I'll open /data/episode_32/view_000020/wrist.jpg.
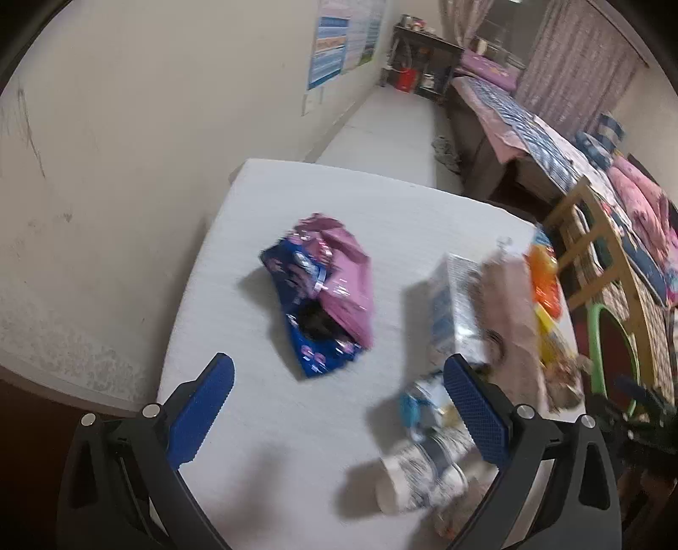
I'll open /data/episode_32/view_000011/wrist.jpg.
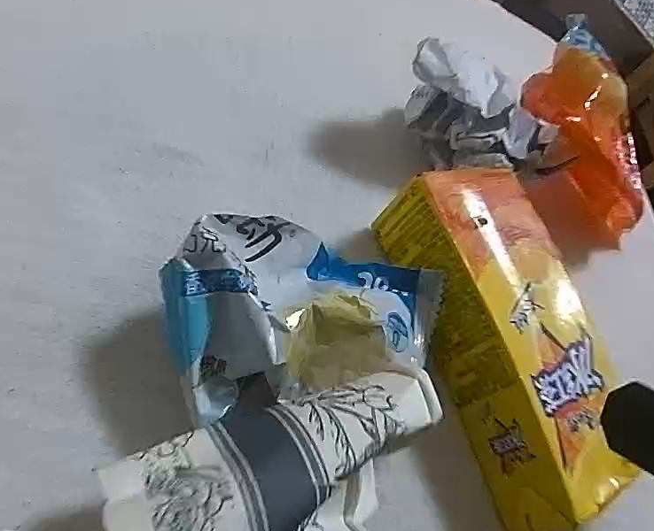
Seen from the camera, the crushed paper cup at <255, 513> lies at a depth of 9.5 centimetres.
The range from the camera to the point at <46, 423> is 13.3 centimetres.
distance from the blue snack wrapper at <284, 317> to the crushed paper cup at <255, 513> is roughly 5.2 centimetres
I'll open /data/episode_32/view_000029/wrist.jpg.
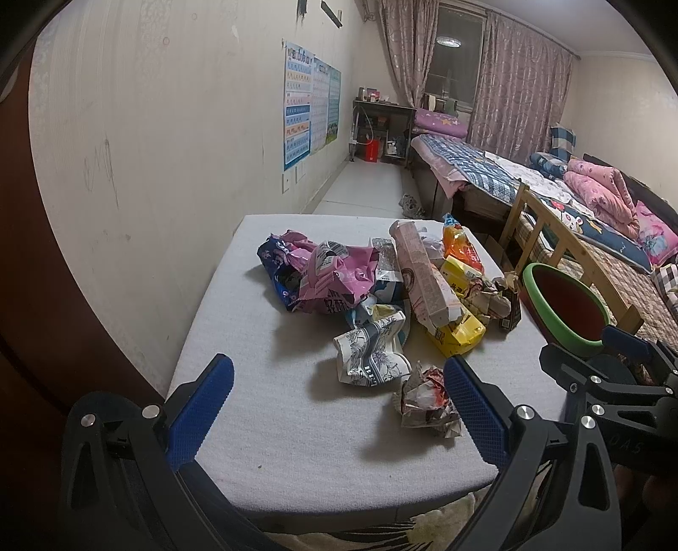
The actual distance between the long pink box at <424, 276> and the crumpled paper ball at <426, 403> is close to 15.8 centimetres.
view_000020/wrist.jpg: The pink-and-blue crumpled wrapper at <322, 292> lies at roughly 19.9 centimetres from the camera.
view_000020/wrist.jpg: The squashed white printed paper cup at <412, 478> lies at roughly 13.8 centimetres from the camera.
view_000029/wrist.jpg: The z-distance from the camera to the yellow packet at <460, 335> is 28.9 centimetres.
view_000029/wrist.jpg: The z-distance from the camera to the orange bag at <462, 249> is 42.2 centimetres.
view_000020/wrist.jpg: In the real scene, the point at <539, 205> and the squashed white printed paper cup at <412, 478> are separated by 105.8 centimetres, point to point.
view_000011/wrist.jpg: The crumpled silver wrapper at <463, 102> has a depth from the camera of 21.3 centimetres.
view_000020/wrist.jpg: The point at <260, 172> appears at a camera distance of 33.5 centimetres.
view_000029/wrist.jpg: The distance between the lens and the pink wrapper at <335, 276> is 27.1 centimetres.
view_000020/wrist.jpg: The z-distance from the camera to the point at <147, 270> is 35.6 centimetres.
